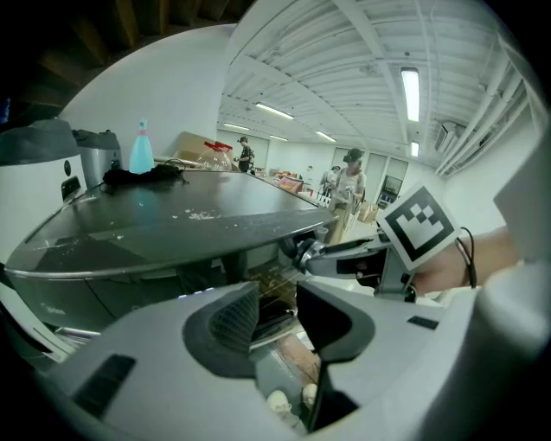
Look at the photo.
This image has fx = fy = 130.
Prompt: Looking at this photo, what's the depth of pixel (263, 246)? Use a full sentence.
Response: The z-distance from the camera to pixel (263, 246) is 13.9 centimeters.

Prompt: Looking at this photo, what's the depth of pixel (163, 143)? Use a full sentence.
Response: The z-distance from the camera to pixel (163, 143) is 90.0 centimeters.

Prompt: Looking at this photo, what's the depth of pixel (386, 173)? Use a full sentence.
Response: The z-distance from the camera to pixel (386, 173) is 375.7 centimeters.

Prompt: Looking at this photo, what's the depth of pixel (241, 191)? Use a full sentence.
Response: The z-distance from the camera to pixel (241, 191) is 30.5 centimeters.

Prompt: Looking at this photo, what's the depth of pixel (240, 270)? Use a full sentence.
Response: The z-distance from the camera to pixel (240, 270) is 13.2 centimeters.

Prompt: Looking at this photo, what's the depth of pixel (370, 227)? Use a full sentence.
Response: The z-distance from the camera to pixel (370, 227) is 352.1 centimeters.

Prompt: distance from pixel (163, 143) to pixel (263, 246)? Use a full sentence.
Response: As the crow flies, pixel (163, 143) to pixel (263, 246) is 150.8 centimeters.

